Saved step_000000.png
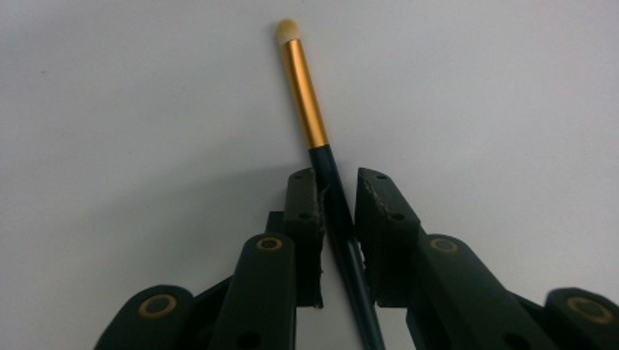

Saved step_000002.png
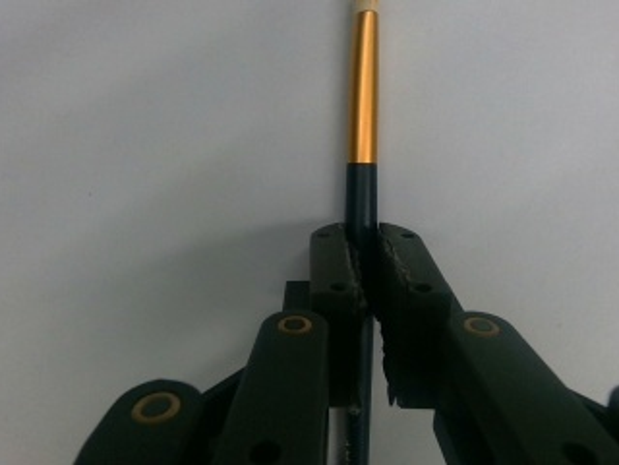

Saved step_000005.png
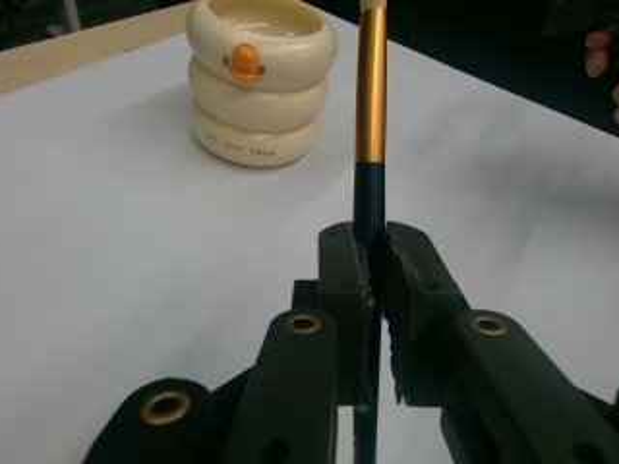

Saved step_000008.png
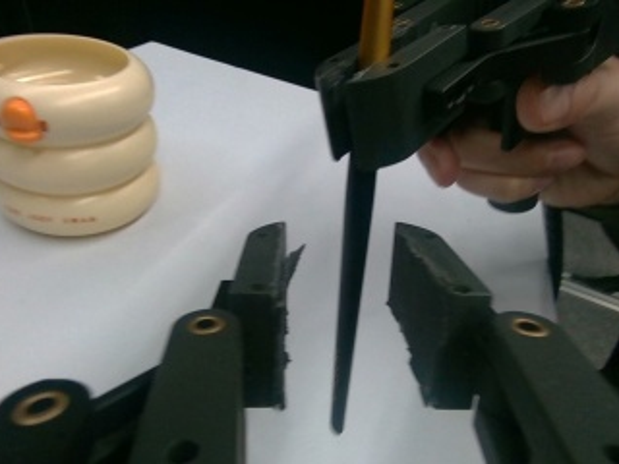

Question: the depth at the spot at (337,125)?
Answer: 108 millimetres

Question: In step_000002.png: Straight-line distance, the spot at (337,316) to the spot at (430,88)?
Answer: 70 millimetres

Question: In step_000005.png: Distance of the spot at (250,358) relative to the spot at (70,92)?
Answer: 276 millimetres

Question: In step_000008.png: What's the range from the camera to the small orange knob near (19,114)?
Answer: 203 millimetres

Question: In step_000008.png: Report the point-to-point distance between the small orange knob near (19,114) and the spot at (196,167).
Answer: 152 millimetres

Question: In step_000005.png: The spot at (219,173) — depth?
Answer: 315 millimetres

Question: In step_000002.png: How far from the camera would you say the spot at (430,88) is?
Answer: 110 millimetres

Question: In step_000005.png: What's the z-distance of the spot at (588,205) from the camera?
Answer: 372 millimetres

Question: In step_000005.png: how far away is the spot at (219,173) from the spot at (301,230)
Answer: 78 millimetres

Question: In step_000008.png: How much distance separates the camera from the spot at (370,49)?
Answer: 106 millimetres

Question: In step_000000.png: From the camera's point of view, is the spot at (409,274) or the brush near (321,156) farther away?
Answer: the brush near (321,156)

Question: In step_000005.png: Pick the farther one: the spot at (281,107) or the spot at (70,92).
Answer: the spot at (70,92)

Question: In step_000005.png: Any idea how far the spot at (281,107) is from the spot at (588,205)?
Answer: 296 millimetres

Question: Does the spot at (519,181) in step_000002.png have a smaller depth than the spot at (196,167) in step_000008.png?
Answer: yes

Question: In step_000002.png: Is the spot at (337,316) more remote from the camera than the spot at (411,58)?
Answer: no

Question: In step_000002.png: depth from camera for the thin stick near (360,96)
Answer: 107 millimetres

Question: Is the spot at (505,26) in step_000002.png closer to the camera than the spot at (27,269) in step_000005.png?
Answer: yes

